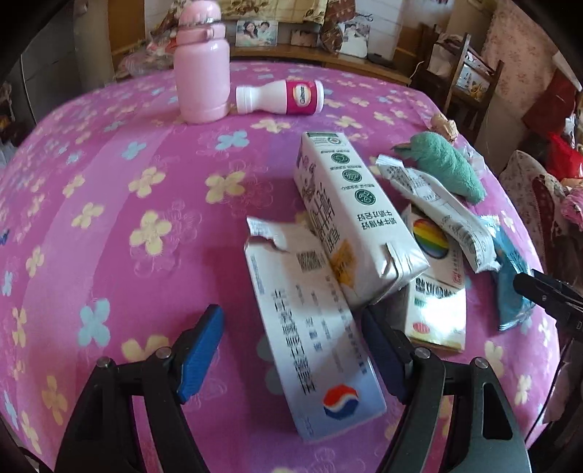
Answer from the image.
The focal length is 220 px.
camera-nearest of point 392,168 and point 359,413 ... point 359,413
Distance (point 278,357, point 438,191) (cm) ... 17.1
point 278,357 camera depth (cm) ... 9.6
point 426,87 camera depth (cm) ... 96.2
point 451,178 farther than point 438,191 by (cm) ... 4.3
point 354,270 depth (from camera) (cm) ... 10.5
